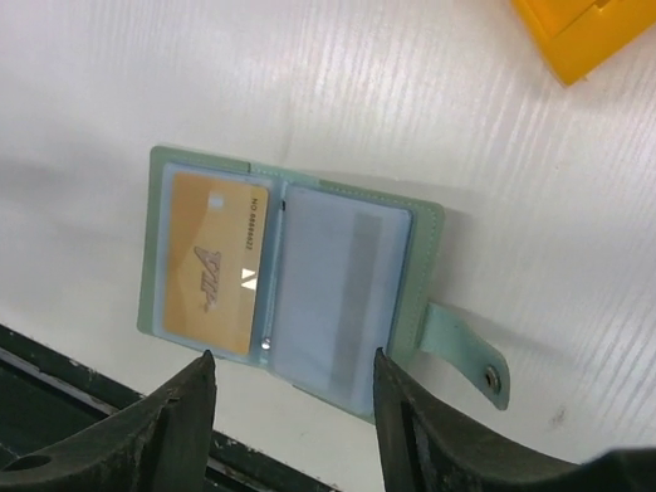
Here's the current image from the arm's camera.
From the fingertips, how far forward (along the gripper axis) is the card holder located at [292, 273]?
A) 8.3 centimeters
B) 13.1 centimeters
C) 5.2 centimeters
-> A
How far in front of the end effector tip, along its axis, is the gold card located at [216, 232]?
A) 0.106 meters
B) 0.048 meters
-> A
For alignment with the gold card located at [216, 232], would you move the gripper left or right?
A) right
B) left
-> B
